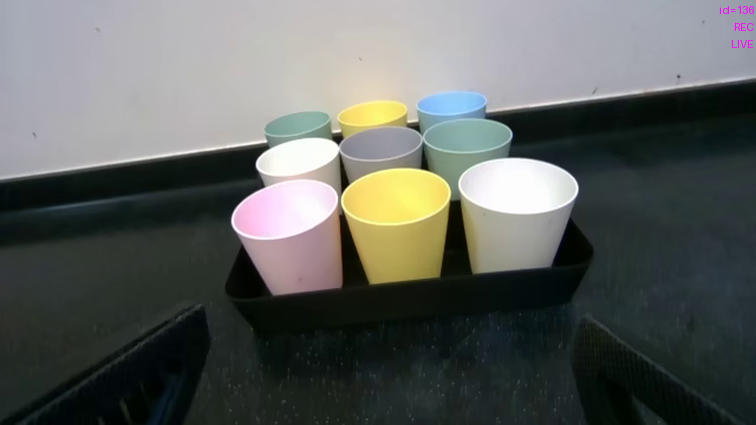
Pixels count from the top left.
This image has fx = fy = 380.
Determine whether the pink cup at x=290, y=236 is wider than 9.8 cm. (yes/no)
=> no
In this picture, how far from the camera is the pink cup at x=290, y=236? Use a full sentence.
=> The estimated depth of the pink cup at x=290, y=236 from the camera is 24.1 cm.
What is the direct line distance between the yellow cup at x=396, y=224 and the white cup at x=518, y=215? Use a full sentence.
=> The 3D distance between the yellow cup at x=396, y=224 and the white cup at x=518, y=215 comes to 7.4 cm.
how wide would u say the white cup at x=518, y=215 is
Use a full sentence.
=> The width across the white cup at x=518, y=215 works out to 6.7 cm.
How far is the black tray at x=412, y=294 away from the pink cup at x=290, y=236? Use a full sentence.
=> From the black tray at x=412, y=294 to the pink cup at x=290, y=236 it is 9.3 cm.
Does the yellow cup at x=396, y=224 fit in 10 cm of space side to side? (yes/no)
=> yes
